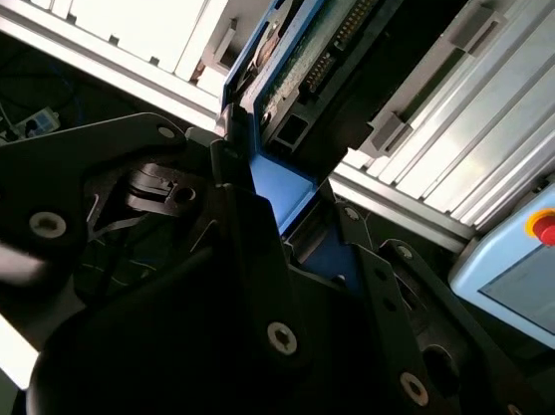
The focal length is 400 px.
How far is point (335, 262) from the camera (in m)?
0.109
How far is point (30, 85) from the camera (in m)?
1.242
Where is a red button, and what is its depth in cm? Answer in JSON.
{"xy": [545, 225], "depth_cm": 39.2}
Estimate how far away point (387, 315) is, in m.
0.085
